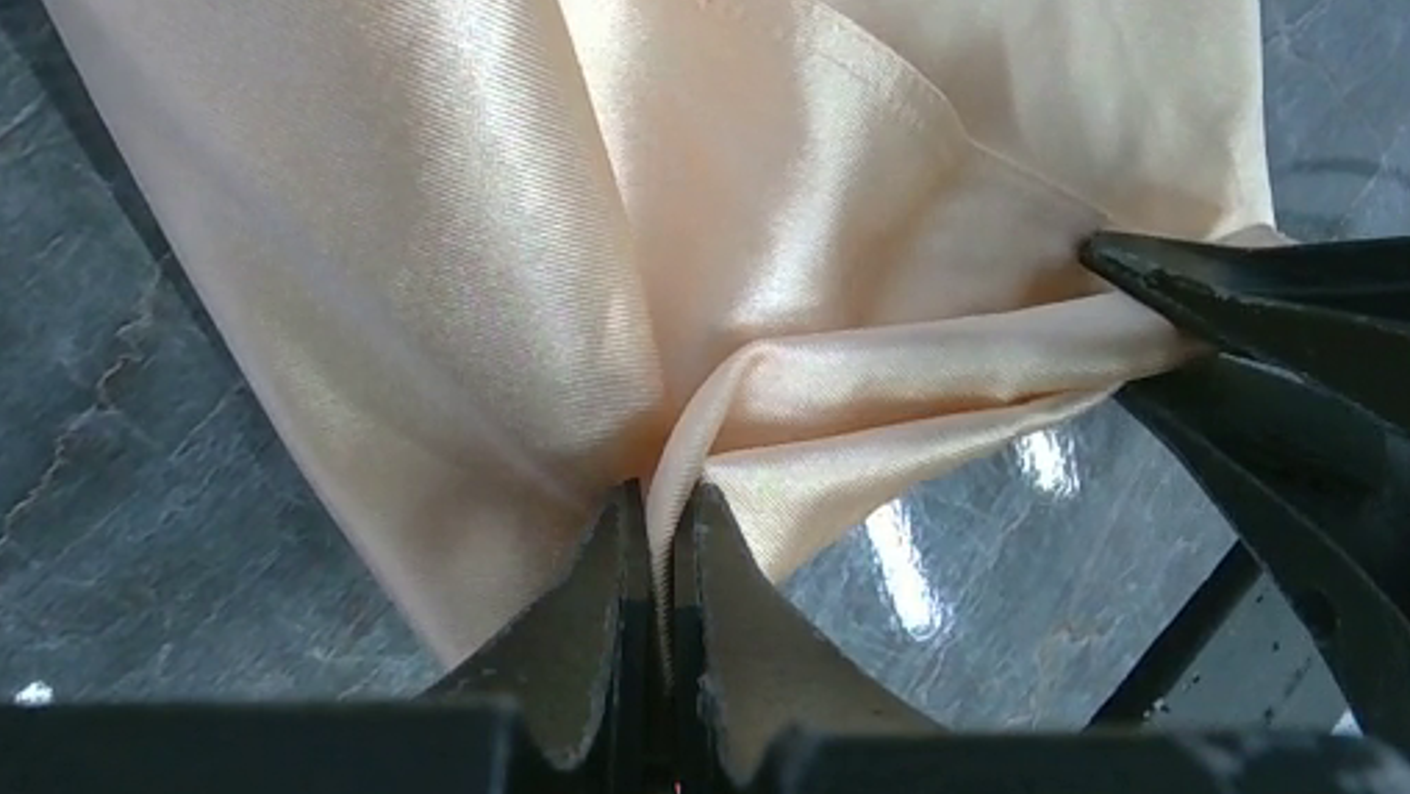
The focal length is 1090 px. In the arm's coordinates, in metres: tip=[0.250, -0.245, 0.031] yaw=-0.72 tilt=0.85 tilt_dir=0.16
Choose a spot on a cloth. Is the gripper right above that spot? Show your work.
Cloth: at (612, 93)
Where the gripper would land: (574, 461)
Gap right in the picture ~ 0.008 m
Gap up in the picture ~ 0.055 m
Picture right, in the arm's axes = (cos(yaw), sin(yaw)) = (cos(-0.72), sin(-0.72)) = (0.752, -0.659)
Picture up, in the arm's axes = (-sin(yaw), cos(yaw)) = (0.659, 0.752)
Move = gap right * picture right + gap up * picture up = 0.008 * (0.752, -0.659) + 0.055 * (0.659, 0.752) = (0.042, 0.036) m
New position = tip + move = (0.250, -0.245) + (0.042, 0.036) = (0.292, -0.209) m
Length of the move = sqrt(0.042**2 + 0.036**2) = 0.055 m
Lined up (within 0.02 m)? 0.055 >= 0.02, so no
